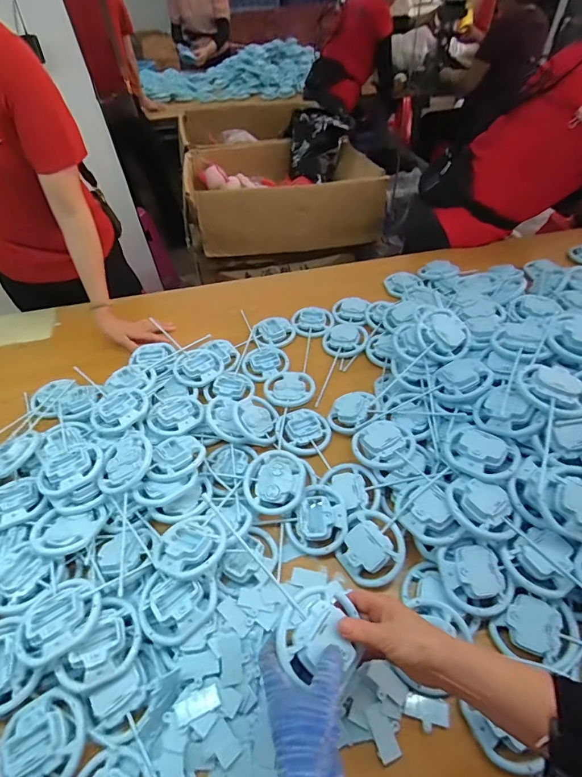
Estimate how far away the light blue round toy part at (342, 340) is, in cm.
91.0
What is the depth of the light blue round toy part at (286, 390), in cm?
81.1
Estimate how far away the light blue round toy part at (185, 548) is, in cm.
56.4
